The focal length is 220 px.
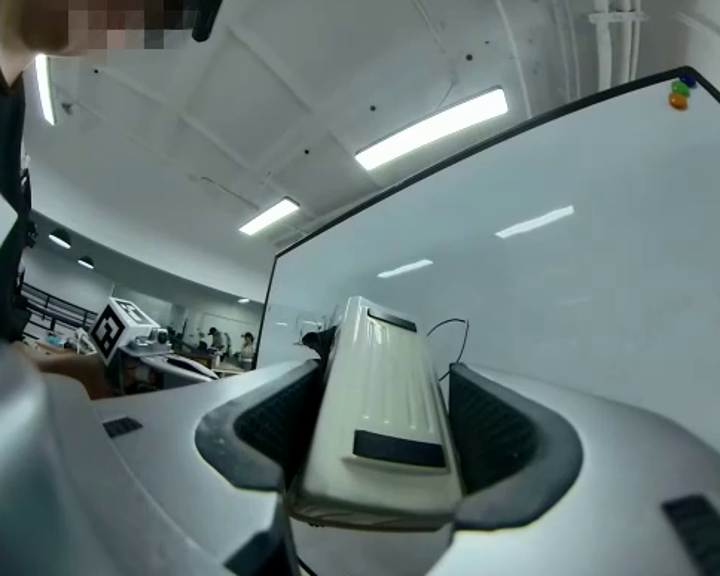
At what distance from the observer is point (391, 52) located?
1.369 m

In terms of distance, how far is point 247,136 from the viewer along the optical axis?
7.936 ft

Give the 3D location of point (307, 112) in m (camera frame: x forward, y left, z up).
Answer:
(2.083, 0.651, 1.969)

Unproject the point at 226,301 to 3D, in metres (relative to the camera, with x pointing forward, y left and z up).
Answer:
(5.491, 3.444, -0.413)

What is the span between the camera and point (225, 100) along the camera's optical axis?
6.244 feet

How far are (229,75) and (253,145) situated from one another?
1.000 metres

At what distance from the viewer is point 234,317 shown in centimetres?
559.2

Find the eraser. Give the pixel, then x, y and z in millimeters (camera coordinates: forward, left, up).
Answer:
(380, 404), at (77, -7, -42)

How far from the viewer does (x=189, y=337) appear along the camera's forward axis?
16.290 feet

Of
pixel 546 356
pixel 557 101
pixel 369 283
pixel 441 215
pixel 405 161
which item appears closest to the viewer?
pixel 546 356

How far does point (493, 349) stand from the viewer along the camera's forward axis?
24.1cm

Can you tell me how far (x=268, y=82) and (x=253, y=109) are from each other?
423 millimetres

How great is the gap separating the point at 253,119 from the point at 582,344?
3299 millimetres

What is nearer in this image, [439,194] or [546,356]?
[546,356]

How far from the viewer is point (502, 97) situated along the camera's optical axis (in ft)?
3.094

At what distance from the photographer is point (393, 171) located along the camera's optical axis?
2.785 meters

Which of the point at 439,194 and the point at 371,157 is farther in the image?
the point at 371,157

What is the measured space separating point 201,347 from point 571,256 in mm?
6648
